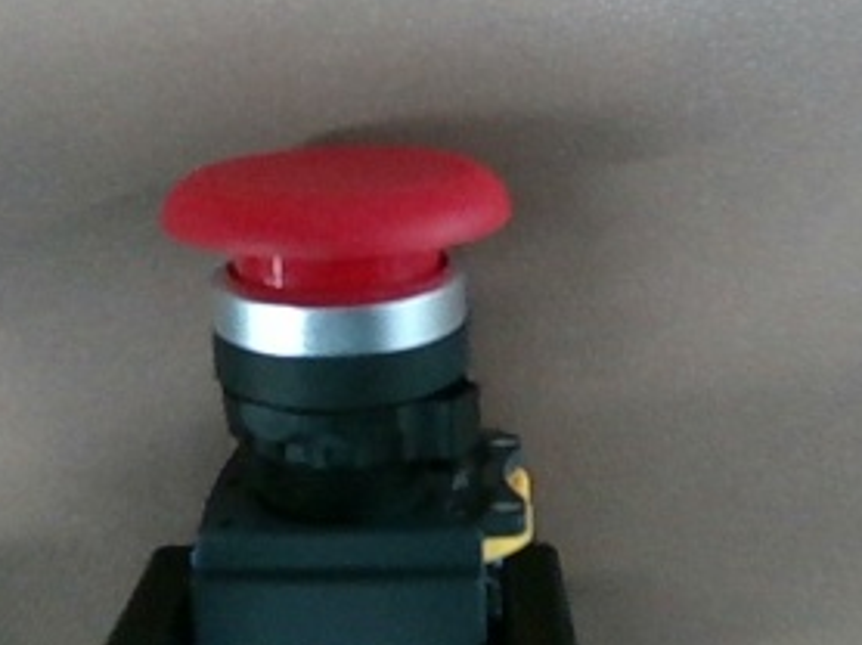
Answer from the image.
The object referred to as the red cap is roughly 4 cm long.
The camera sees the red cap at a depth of 13 cm.
